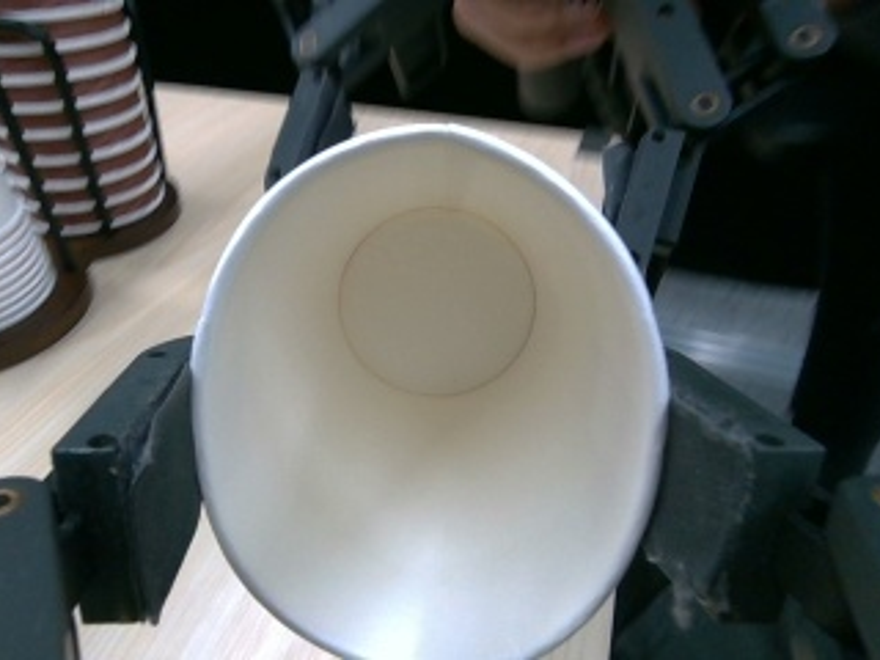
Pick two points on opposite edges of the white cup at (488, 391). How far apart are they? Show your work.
Real span ≈ 6.3 cm
Edge pixels: (196, 391), (666, 391)
Span in pixels = 666 - 196 = 470 px
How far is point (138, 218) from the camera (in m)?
0.36
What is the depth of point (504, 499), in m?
0.10
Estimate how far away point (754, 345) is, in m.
1.09
